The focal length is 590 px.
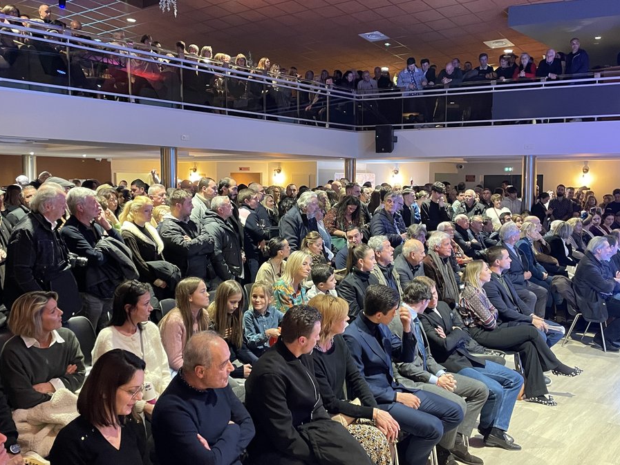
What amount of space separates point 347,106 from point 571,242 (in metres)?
6.10

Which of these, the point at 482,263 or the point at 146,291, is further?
the point at 482,263

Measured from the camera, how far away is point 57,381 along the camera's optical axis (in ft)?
9.91

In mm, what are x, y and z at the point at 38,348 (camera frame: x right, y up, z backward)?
(-1405, -600, -3029)

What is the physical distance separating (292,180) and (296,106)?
18.5ft

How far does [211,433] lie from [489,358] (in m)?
2.93

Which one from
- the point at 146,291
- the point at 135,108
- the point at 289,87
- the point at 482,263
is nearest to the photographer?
the point at 146,291

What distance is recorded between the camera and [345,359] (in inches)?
140

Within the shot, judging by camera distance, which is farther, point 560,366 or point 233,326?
point 560,366

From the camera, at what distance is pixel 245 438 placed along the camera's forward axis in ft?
9.28

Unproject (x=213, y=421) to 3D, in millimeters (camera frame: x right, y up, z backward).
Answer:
(-447, -873, -2712)

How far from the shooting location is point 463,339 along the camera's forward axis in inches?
186

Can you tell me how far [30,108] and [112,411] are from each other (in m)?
6.10

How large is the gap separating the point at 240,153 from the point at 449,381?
740 centimetres

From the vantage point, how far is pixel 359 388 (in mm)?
3561

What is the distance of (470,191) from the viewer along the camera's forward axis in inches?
393

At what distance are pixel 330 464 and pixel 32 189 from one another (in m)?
4.04

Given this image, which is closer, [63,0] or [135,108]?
[135,108]

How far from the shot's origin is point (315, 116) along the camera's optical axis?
12.0m

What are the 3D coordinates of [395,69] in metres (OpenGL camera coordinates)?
(2.64, 5.07, -18.23)

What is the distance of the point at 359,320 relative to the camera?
3899 millimetres

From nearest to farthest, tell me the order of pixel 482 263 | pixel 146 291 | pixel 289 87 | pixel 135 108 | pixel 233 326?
pixel 146 291
pixel 233 326
pixel 482 263
pixel 135 108
pixel 289 87

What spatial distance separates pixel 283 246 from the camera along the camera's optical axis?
16.4 feet
